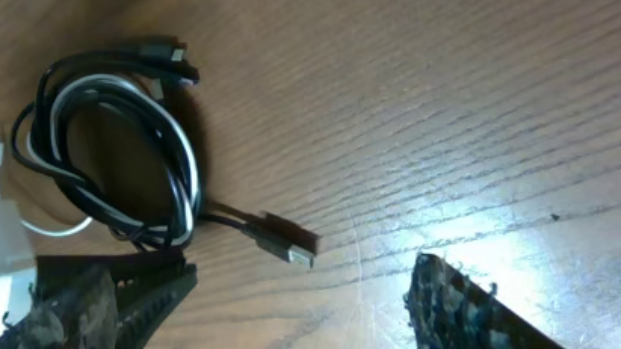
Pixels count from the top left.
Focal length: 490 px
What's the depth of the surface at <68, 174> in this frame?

29.3 centimetres

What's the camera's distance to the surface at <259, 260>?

28.3 centimetres

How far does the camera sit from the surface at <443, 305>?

8.6 centimetres

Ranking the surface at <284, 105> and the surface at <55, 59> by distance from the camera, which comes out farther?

the surface at <55, 59>

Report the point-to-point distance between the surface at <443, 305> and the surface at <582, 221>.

15.5 centimetres

